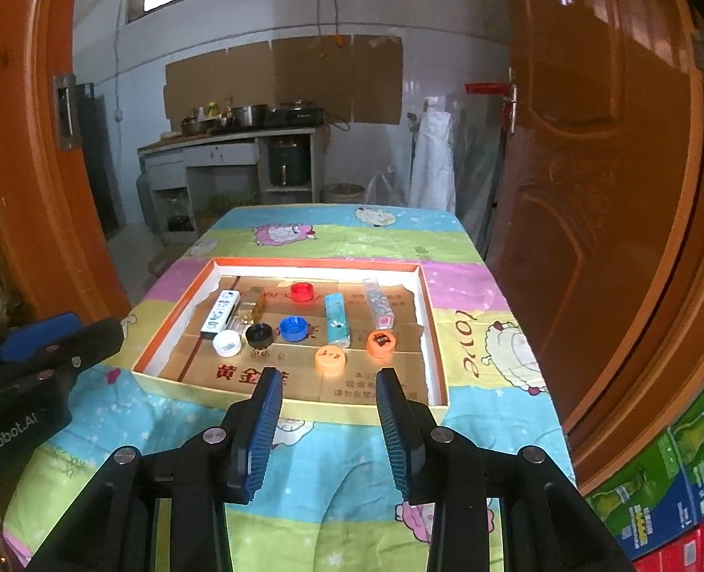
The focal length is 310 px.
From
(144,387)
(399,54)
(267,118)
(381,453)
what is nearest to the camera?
(381,453)

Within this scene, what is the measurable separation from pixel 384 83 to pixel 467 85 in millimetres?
618

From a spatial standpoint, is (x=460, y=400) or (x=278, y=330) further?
(x=278, y=330)

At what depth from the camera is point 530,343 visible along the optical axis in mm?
758

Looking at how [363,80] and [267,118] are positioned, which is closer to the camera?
[267,118]

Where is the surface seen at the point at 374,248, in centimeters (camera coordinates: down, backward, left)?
(-6.3, -52.1, -3.8)

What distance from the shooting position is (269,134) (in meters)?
1.51

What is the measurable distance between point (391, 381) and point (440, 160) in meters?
1.46

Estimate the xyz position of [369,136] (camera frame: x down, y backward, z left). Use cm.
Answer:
(-103.5, -196.2, -13.1)

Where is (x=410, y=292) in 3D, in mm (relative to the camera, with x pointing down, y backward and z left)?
(8, -406, -78)

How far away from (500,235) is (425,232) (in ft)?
2.12

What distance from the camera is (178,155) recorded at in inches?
62.40

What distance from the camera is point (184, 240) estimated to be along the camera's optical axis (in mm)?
1959

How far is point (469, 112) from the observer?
5.974 feet

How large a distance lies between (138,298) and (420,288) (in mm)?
1673

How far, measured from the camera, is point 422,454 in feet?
0.24

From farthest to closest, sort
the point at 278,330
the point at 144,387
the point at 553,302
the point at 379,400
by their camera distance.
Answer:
the point at 553,302, the point at 278,330, the point at 144,387, the point at 379,400

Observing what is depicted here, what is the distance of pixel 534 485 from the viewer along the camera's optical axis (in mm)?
56

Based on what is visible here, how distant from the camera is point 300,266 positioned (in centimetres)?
42.5

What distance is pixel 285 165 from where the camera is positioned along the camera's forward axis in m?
1.73

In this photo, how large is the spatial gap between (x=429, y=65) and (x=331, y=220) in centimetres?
183.4

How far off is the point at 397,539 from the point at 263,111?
6.533 ft

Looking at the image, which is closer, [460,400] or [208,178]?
[460,400]
